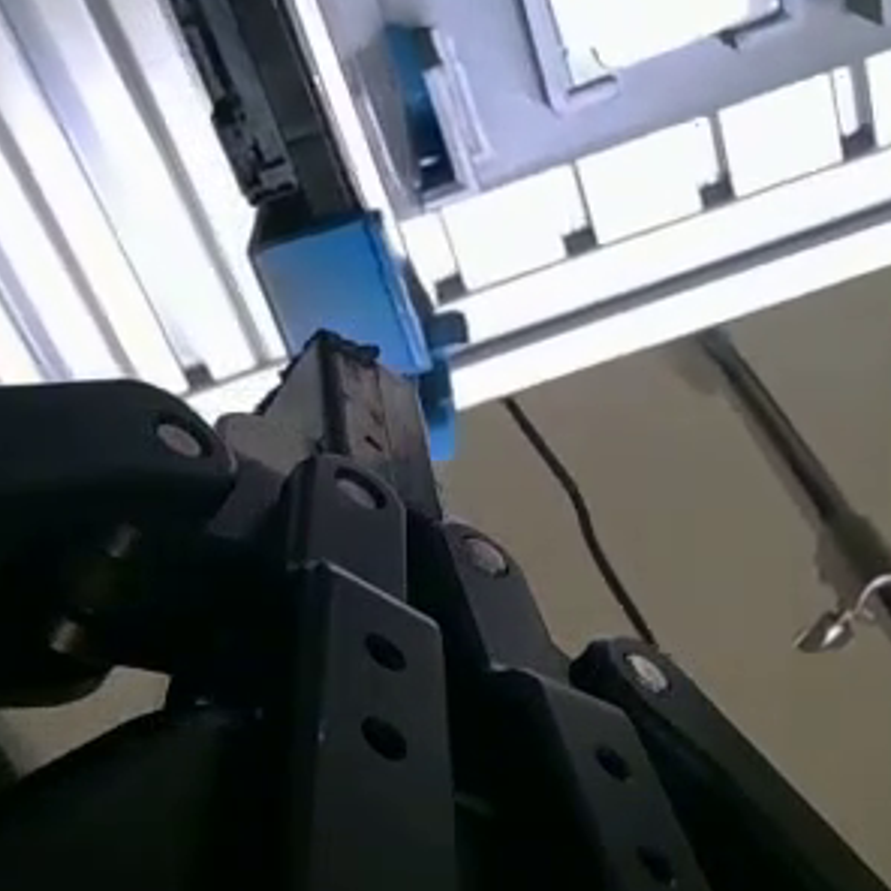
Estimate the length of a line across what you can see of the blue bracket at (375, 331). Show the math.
Physical size: about 3.7 cm
Endpoints: (297, 235), (453, 427)
Apparent size = sqrt((453 - 297)^2 + (427 - 235)^2) = 247 px
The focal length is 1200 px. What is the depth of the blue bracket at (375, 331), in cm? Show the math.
Depth = focal length * physical size / apparent size = 1200 * 3.7 / 247 = 18.0 cm
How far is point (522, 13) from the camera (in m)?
0.30
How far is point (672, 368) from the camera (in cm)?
127.1
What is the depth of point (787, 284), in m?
0.34
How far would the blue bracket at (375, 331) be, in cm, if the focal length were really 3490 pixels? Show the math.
Depth = focal length * physical size / apparent size = 3490 * 3.7 / 247 = 52.3 cm
